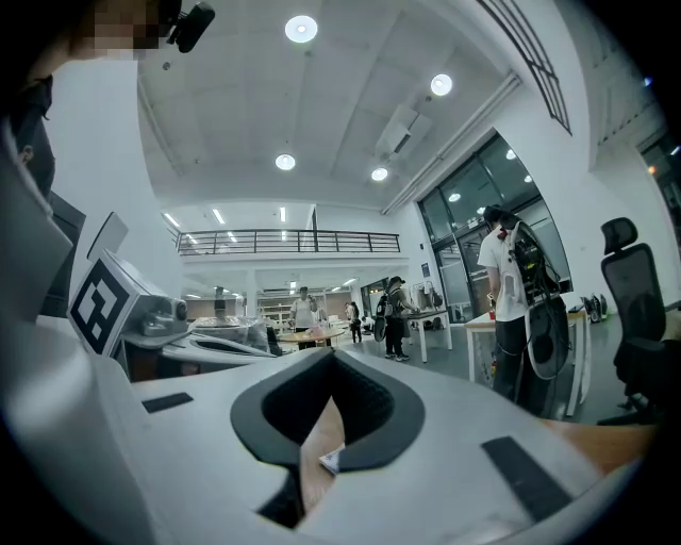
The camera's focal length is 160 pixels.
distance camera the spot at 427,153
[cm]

The spot at 427,153 sits about 375.4 cm away.

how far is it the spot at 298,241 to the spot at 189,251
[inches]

Straight line: 139.9 in.

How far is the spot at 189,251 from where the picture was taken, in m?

That's 4.004 m.

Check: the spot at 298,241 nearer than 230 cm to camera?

No.

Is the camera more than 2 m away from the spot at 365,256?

Yes.

